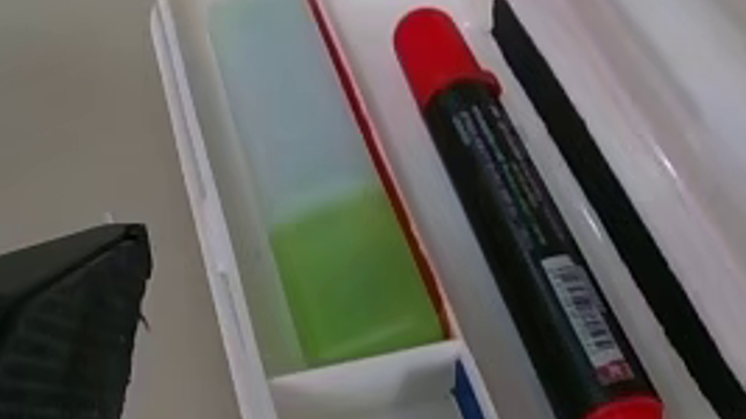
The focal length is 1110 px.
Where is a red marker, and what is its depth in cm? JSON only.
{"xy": [593, 375], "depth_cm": 20.0}
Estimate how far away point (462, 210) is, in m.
0.249
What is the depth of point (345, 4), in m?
0.296
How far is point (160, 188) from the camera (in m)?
0.248
